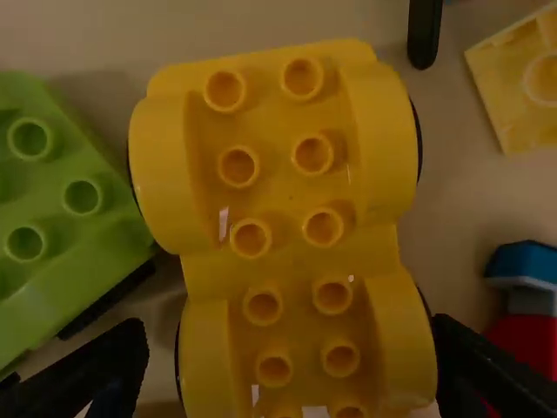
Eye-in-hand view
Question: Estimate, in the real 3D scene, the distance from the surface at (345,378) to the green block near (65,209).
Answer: around 7.8 cm

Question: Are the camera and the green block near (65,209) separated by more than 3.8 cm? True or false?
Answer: true

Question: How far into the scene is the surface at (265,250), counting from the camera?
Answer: around 7.6 cm

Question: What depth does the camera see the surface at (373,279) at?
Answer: around 8.1 cm

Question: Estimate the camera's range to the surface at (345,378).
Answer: around 8.4 cm

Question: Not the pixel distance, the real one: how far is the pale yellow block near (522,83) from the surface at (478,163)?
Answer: around 2.3 cm

